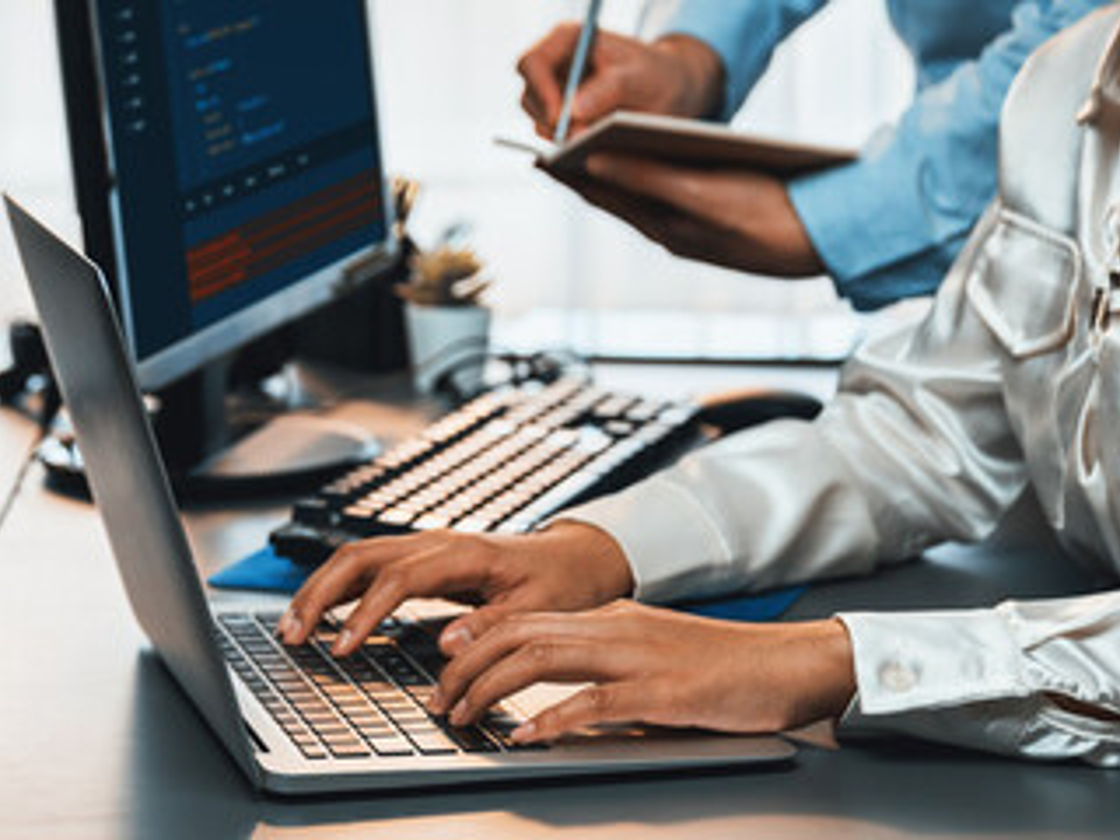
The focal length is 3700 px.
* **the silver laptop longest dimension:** 0.37 m
